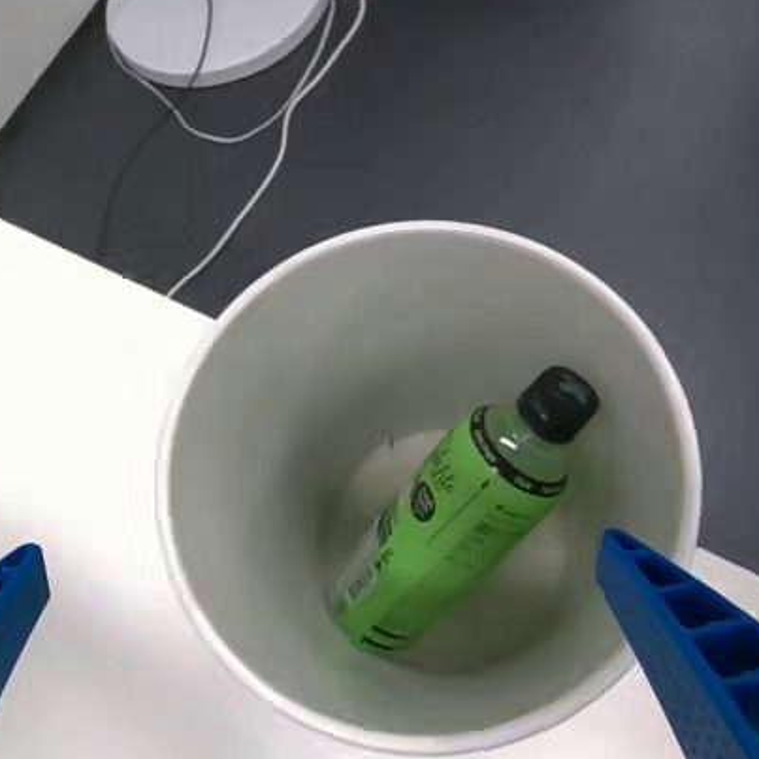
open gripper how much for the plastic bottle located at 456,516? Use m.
It measures about 0.060 metres.
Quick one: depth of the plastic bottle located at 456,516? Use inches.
Depth: 14.3 inches.
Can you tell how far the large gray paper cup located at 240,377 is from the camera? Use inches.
13.7 inches, roughly.
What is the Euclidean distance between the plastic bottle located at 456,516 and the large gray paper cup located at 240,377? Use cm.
About 12.5 centimetres, straight-line.
